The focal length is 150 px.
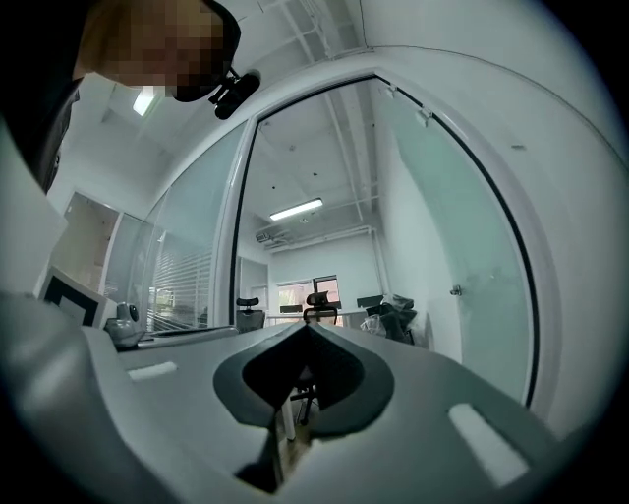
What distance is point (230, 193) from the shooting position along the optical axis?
0.608 metres

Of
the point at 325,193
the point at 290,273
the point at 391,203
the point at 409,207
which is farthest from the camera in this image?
the point at 290,273

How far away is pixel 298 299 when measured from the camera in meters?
4.740

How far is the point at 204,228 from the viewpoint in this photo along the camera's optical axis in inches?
25.51

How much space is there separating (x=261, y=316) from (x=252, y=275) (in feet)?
8.001

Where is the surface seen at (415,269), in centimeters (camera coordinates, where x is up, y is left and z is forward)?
(-33.2, -156.5, 197.2)

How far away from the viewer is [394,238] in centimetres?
300.9

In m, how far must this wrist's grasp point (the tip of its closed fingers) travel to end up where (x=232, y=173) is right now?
0.810

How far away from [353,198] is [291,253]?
8.953 feet

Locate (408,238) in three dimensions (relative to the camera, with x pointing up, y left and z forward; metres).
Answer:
(0.135, -1.509, 2.083)

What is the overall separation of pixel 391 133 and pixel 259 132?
205.9 cm

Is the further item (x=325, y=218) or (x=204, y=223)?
(x=325, y=218)

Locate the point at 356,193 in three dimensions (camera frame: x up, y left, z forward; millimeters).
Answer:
(1438, -1183, 3743)

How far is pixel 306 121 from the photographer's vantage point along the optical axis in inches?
79.88

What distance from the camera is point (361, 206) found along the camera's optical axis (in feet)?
14.244

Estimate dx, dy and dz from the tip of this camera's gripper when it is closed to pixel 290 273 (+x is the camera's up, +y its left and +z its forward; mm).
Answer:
(-828, 727, 4870)

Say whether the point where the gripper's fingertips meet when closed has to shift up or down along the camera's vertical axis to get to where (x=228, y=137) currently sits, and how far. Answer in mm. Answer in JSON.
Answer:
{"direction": "up", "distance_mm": 942}

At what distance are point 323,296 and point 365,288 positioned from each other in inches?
106.16

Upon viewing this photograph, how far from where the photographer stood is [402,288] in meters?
2.865

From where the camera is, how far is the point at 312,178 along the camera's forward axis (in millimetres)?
3344

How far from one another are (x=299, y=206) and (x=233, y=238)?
2593 millimetres

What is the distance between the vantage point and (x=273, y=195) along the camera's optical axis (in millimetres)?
3794

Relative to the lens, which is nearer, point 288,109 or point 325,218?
point 288,109

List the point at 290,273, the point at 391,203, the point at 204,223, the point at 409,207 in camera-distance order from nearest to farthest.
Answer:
the point at 204,223, the point at 409,207, the point at 391,203, the point at 290,273

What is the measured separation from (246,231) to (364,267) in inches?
145.90

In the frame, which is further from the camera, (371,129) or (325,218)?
(325,218)

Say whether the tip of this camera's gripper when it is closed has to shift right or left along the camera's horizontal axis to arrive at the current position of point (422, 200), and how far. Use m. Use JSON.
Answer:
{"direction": "right", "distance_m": 1.173}
